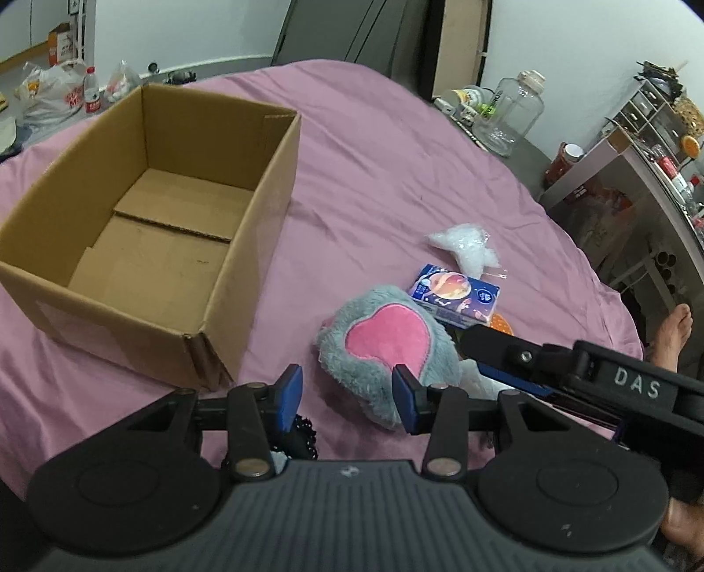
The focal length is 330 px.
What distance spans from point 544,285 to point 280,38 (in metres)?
1.59

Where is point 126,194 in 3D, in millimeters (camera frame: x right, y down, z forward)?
(-200, -89, 235)

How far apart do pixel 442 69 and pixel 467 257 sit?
0.61 meters

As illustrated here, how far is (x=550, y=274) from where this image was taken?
1.286ft

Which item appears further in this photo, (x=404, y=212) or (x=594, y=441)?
(x=404, y=212)

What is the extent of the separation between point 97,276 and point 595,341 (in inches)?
23.19

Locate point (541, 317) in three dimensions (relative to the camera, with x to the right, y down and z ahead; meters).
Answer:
(0.228, 0.028, 0.337)

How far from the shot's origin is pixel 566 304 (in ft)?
1.24

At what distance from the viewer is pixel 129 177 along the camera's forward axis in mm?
234

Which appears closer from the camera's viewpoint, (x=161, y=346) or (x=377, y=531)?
(x=377, y=531)

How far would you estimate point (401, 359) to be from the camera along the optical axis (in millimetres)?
169

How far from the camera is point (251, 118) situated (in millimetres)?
224

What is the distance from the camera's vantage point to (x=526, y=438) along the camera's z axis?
0.211 feet

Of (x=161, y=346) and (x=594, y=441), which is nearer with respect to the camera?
(x=594, y=441)

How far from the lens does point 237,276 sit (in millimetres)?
154

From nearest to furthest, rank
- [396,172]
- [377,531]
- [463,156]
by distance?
[377,531], [396,172], [463,156]

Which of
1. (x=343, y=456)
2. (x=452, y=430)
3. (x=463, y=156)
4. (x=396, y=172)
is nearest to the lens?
(x=452, y=430)

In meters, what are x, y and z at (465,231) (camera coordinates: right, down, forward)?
(0.120, -0.064, 0.319)

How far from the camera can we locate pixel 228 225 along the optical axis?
25.4cm

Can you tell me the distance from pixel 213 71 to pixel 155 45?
33.4cm

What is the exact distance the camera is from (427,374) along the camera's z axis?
0.556 feet

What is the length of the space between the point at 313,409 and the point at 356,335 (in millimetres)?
62

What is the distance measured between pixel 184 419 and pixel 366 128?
1.404 feet
